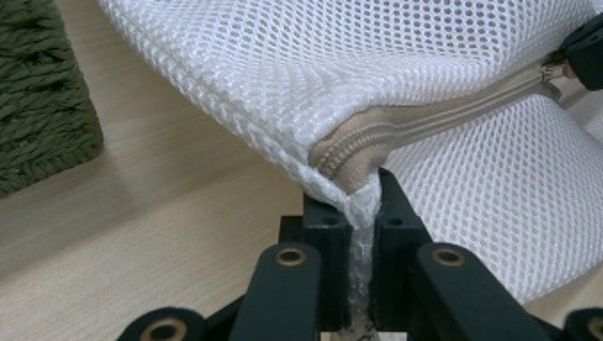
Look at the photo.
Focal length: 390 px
Q: Tell me: pixel 232,75 or pixel 389,20, which is nearer the camera?
A: Pixel 232,75.
Q: What is the distance between the camera and pixel 502,290 (millimetres)? No need to be exact. Spell it out.
A: Sixty millimetres.
Q: What depth does the camera see pixel 366,238 at (millimetres)? No need to be exact. Spell it out.
A: Eighty-six millimetres.
